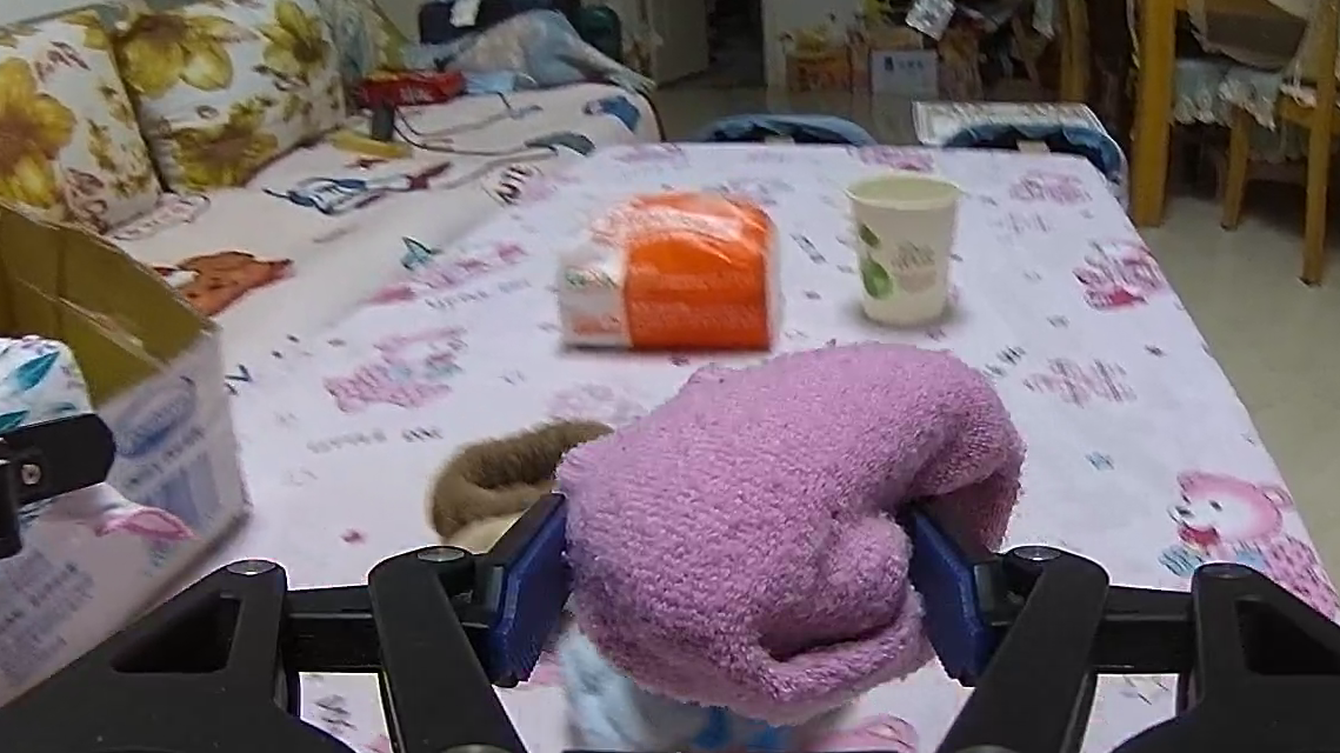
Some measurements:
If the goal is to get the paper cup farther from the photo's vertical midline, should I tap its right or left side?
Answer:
Left
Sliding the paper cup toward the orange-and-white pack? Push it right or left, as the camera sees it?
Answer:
Left
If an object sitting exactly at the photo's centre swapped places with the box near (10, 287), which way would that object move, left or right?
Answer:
Left
